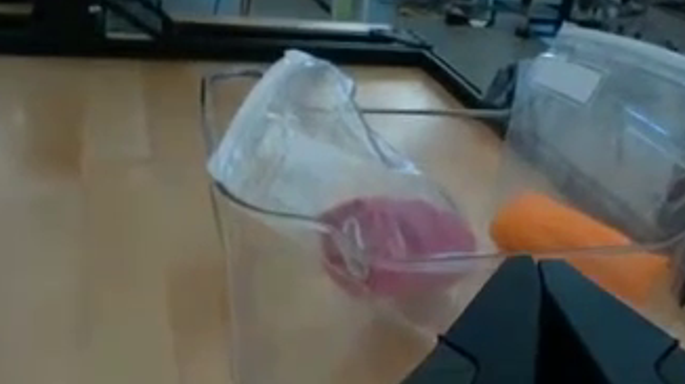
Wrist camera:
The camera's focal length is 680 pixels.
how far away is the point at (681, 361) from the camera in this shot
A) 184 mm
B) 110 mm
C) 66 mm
C

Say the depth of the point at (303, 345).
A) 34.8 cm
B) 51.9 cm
A

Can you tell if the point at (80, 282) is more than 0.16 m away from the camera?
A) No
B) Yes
B

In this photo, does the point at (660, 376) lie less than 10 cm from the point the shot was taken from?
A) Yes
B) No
A

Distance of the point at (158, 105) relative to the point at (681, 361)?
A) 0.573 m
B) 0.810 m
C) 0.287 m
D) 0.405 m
A

